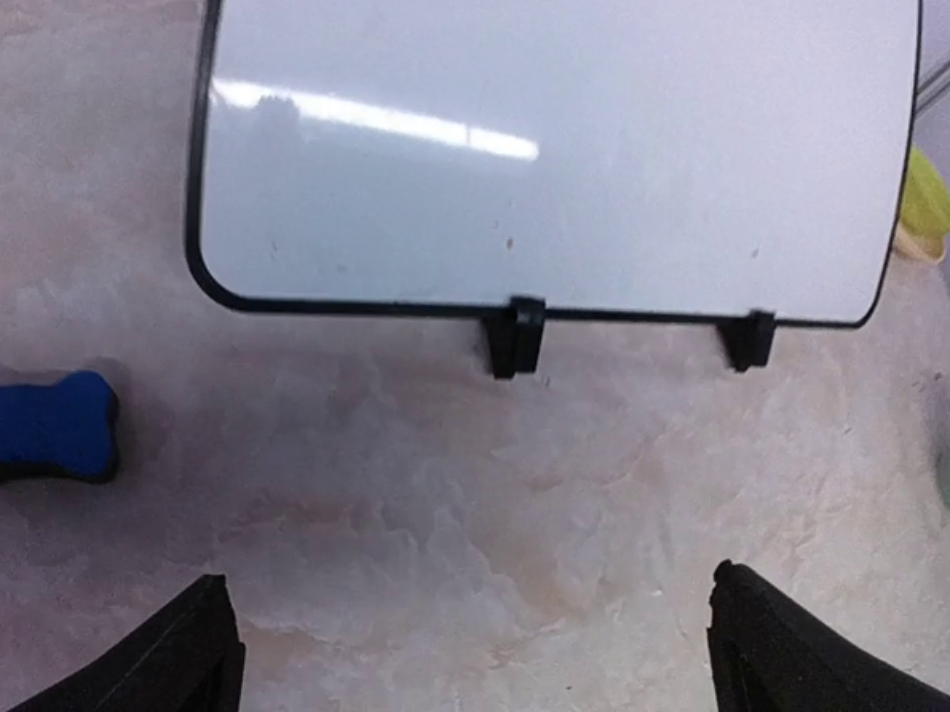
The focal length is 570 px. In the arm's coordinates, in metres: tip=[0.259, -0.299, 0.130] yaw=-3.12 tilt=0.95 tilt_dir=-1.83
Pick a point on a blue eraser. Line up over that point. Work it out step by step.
Blue eraser: at (15, 431)
Where the gripper would land: (361, 594)
Offset right in the image ≈ -0.134 m
Offset up in the image ≈ 0.042 m
Image right, in the arm's axes = (cos(yaw), sin(yaw)) = (cos(-3.12), sin(-3.12)) = (-1.000, -0.022)
Image up, in the arm's axes = (-sin(yaw), cos(yaw)) = (0.022, -1.000)
Move = offset right × image right + offset up × image up = -0.134 × (-1.000, -0.022) + 0.042 × (0.022, -1.000) = (0.135, -0.039) m
New position = tip + move = (0.259, -0.299) + (0.135, -0.039) = (0.394, -0.338) m
Length of the move = √(0.135² + (-0.039)²) = 0.141 m
Already lined up (within 0.02 m)? 0.141 ≥ 0.02, so no
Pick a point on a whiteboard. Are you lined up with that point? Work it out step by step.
Whiteboard: at (604, 130)
Where the gripper would land: (361, 594)
Offset right in the image ≈ 0.076 m
Offset up in the image ≈ 0.172 m
Image right, in the arm's axes = (cos(yaw), sin(yaw)) = (cos(-3.12), sin(-3.12)) = (-1.000, -0.022)
Image up, in the arm's axes = (-sin(yaw), cos(yaw)) = (0.022, -1.000)
Move = offset right × image right + offset up × image up = 0.076 × (-1.000, -0.022) + 0.172 × (0.022, -1.000) = (-0.072, -0.174) m
New position = tip + move = (0.259, -0.299) + (-0.072, -0.174) = (0.187, -0.473) m
Length of the move = √((-0.072)² + (-0.174)²) = 0.188 m
Lined up (within 0.02 m)? 0.188 ≥ 0.02, so no
